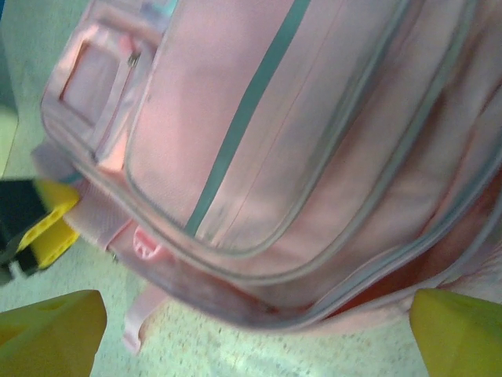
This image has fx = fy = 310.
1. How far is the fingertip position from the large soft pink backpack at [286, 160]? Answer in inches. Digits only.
3.7
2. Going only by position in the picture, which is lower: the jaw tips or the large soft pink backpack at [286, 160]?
the jaw tips
